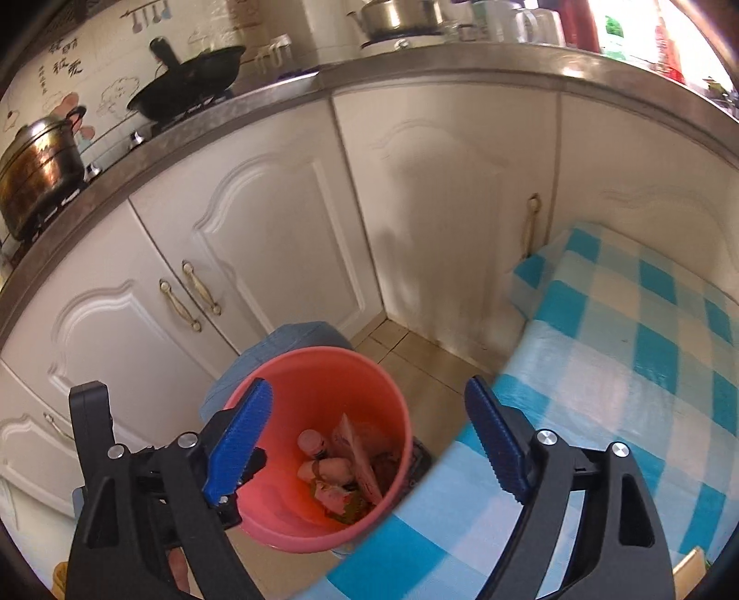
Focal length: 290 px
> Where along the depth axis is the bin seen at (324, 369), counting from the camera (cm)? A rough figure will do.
The bin seen at (324, 369) is at a depth of 34 cm.
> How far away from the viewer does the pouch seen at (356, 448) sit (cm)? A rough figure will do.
Relative to the camera, the pouch seen at (356, 448) sits at a depth of 35 cm.
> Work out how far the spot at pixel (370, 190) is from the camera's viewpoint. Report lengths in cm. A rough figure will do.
Seen from the camera, the spot at pixel (370, 190) lies at a depth of 57 cm.
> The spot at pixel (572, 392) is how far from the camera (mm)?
Measured from the camera, the spot at pixel (572, 392) is 150 mm away.
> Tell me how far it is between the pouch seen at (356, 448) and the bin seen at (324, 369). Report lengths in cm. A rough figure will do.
Going straight from the pouch seen at (356, 448) to the bin seen at (324, 369) covers 12 cm.
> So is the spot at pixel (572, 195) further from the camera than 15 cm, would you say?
yep
